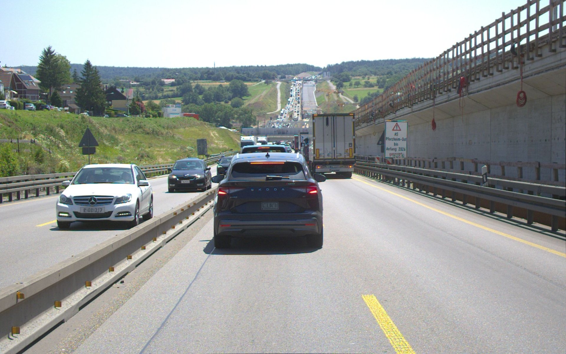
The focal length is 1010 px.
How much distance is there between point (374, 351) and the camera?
26.0 ft

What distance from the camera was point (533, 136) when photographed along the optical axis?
37.5 meters

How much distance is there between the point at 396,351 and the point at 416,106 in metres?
58.5

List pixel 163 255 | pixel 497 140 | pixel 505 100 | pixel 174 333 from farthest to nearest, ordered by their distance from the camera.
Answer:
pixel 497 140 → pixel 505 100 → pixel 163 255 → pixel 174 333

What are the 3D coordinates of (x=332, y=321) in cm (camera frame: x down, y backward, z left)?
(136, -934, -47)

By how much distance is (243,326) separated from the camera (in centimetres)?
904

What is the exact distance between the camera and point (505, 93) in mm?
39025

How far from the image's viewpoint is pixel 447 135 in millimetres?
58972

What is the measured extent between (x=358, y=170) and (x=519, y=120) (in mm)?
25065

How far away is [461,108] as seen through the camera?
50931 millimetres

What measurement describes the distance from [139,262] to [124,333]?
5058 mm

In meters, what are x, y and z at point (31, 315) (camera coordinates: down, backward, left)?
(1.16, -8.31, 2.05)

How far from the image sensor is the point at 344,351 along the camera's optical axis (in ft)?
25.9

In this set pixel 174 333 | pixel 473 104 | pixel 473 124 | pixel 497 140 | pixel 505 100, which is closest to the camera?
pixel 174 333

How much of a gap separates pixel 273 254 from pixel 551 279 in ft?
15.6

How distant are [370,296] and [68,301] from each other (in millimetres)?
3325

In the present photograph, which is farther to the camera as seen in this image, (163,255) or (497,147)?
(497,147)

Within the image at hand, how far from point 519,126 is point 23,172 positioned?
2105 centimetres

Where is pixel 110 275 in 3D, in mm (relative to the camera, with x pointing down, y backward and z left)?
(1210, -12031, 2027)

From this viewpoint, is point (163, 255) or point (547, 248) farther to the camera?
point (547, 248)

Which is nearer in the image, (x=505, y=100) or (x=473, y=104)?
(x=505, y=100)

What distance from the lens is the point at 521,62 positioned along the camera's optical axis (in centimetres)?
3374

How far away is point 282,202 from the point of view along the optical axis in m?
15.7
